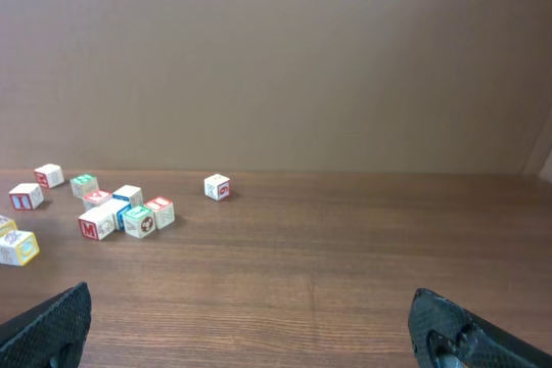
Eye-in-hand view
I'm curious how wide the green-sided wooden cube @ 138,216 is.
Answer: 1.4 in
